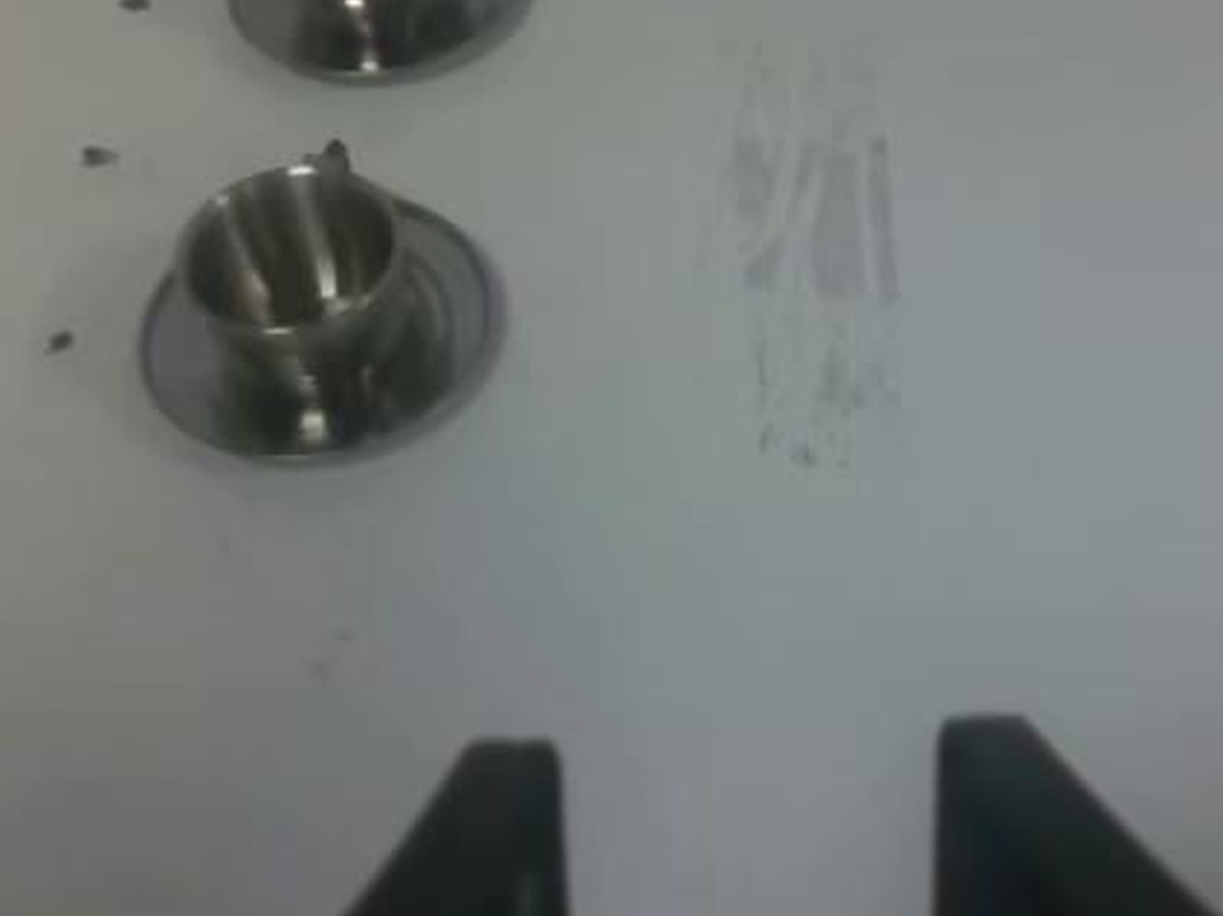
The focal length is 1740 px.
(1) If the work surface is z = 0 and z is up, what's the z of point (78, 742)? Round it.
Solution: 0 centimeters
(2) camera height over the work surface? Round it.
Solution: 36 centimeters
